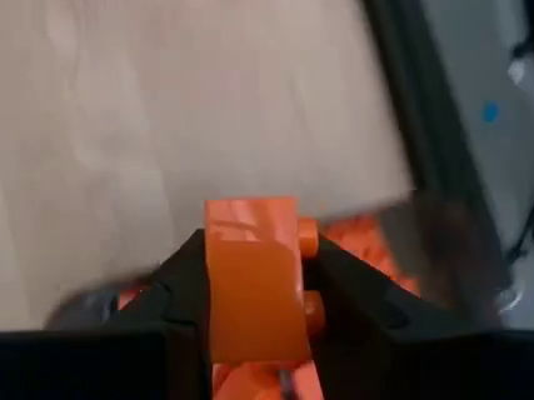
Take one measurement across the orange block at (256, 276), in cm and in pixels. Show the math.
True span ~ 3.1 cm
Endpoints: (253, 197), (260, 362)
Apparent span = sqrt((260 - 253)**2 + (362 - 197)**2) = 165 px
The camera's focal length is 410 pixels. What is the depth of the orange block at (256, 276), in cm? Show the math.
Depth = focal length * true span / apparent span = 410 * 3.1 / 165 = 7.7 cm
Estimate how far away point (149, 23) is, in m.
0.26
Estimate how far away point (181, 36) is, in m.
0.26
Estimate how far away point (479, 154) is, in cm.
115.7
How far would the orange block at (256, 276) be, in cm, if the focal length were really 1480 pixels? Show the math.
Depth = focal length * true span / apparent span = 1480 * 3.1 / 165 = 27.8 cm
